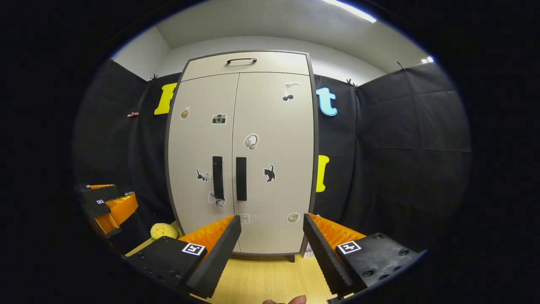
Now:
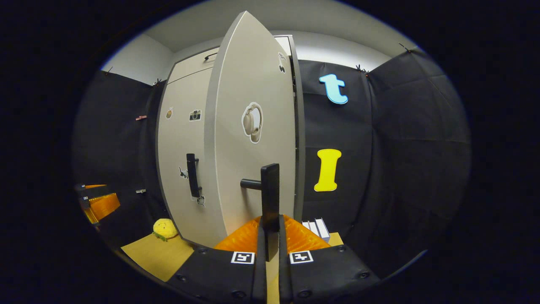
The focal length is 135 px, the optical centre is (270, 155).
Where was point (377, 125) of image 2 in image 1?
[360, 134]
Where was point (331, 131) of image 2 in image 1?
[321, 139]
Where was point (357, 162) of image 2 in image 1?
[342, 165]
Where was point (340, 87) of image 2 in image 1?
[331, 100]
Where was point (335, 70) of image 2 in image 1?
[327, 83]
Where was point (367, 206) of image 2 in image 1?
[350, 202]
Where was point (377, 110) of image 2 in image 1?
[362, 122]
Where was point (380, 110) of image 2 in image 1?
[364, 123]
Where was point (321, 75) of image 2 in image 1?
[317, 90]
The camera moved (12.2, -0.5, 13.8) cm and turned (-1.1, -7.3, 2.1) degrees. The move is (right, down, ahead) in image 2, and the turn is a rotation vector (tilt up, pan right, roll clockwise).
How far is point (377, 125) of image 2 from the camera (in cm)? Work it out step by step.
Same point in image 1: (360, 134)
Lens distortion: too large to triangulate
Depth by eye ~ 71.0 cm
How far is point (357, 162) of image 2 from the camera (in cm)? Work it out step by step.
Same point in image 1: (342, 165)
Lens distortion: too large to triangulate
Depth by eye ~ 79.6 cm
